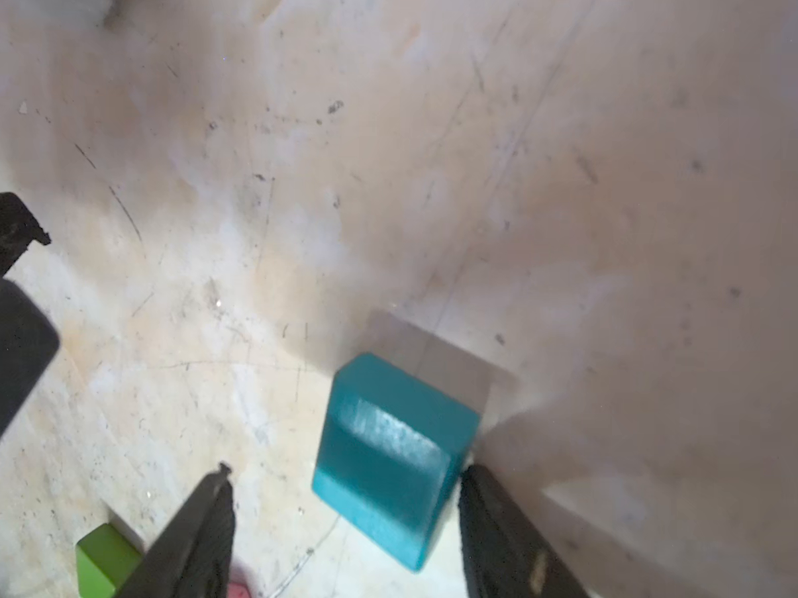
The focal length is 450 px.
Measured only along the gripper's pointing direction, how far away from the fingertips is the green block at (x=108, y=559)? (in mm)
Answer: 53 mm
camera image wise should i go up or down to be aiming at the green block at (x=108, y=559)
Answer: down
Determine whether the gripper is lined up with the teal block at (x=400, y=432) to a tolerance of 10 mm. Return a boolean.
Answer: false
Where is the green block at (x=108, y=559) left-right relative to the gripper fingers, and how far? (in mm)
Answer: left by 99 mm
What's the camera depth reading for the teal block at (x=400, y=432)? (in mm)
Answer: 90 mm
